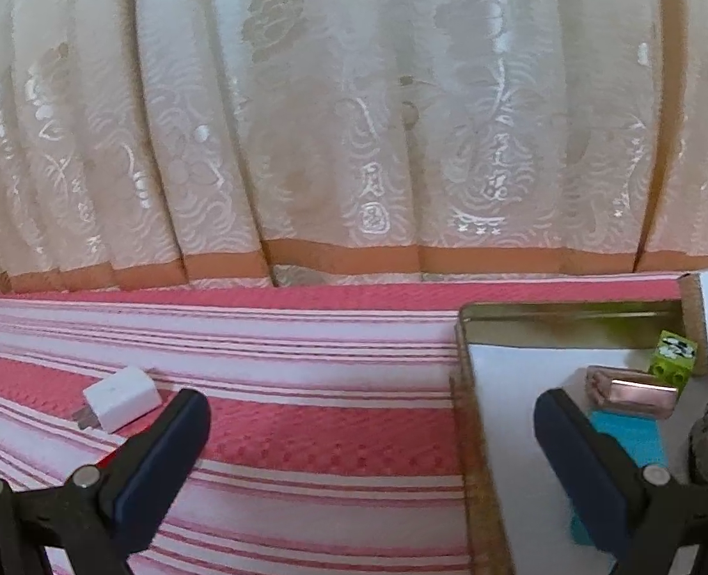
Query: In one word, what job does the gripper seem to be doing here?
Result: Sorting
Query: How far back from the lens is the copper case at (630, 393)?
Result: about 15.3 cm
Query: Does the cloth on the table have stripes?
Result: Yes, the cloth is striped.
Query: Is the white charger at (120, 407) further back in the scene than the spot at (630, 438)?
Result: yes
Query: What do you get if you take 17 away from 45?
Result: Taking 17 away from 45 leaves 28.
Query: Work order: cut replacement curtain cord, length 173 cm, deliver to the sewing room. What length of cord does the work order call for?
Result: 173 cm
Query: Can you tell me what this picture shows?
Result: A two-fingered gripper is held over a red and white striped cloth, with a white charger on the left, a tray of small objects on the right and a patterned curtain behind.
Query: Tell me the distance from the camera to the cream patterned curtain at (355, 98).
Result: about 29.8 cm
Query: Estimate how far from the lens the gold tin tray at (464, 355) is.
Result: about 19.6 cm
